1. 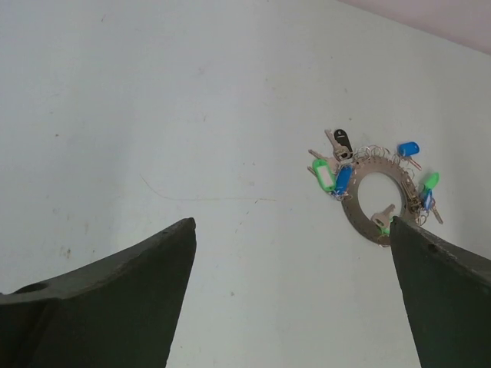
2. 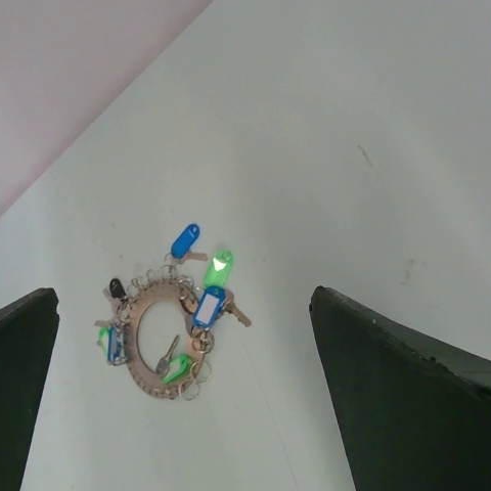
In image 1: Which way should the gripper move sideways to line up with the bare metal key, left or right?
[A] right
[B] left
A
